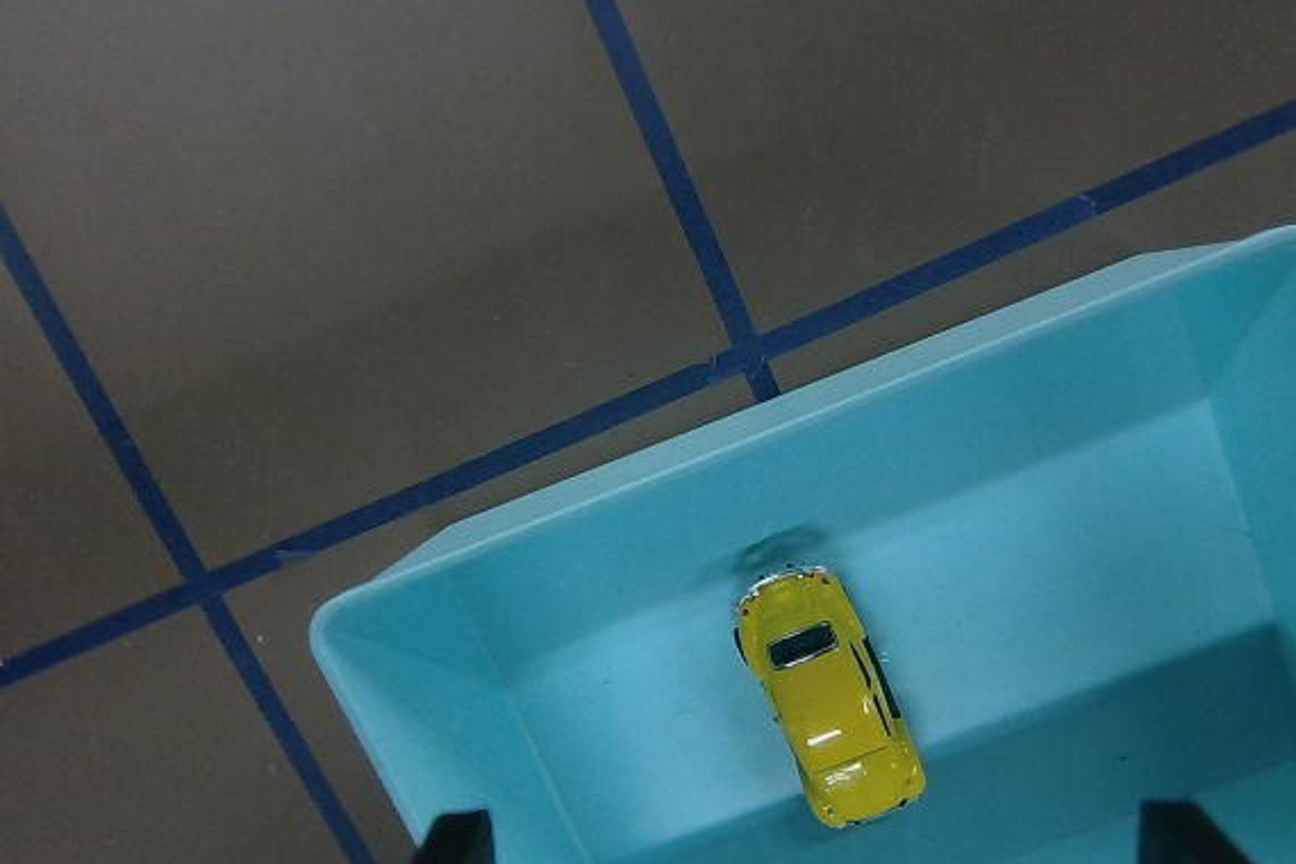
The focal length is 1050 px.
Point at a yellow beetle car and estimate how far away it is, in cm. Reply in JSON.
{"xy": [801, 635], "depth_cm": 38.9}
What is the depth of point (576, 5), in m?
0.38
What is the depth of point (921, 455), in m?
0.41
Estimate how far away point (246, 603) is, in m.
0.42
